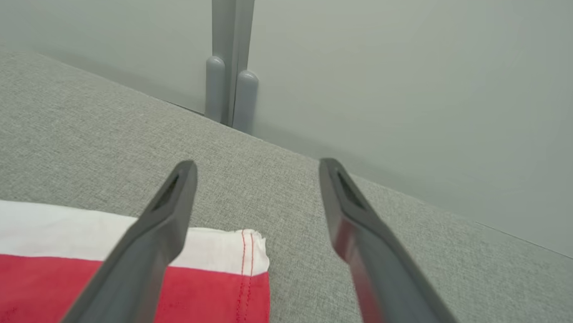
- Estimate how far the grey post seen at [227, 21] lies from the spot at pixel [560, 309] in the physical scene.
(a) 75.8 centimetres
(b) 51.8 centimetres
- b
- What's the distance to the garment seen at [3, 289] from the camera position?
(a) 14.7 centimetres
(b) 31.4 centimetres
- a
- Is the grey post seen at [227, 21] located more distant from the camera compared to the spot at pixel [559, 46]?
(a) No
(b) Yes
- b
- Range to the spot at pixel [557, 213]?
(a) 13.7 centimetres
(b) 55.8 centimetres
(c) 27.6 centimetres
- b
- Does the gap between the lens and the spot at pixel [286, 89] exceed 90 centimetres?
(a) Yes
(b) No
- b
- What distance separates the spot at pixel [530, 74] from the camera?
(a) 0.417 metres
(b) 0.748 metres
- a
